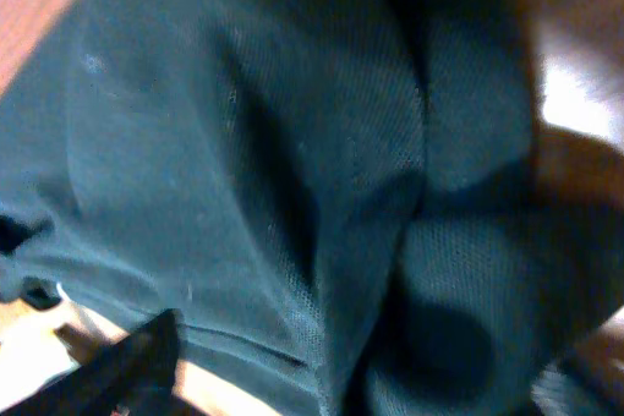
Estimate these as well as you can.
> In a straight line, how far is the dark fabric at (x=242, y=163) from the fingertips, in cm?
4.7 centimetres.
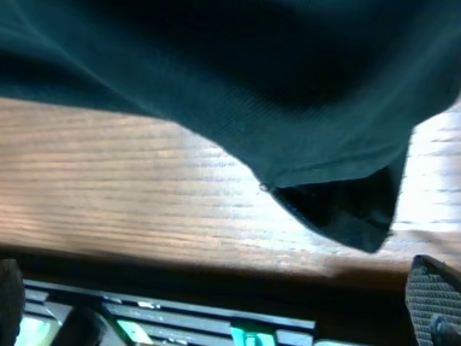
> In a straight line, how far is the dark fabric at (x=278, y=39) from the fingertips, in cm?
6.8 centimetres.
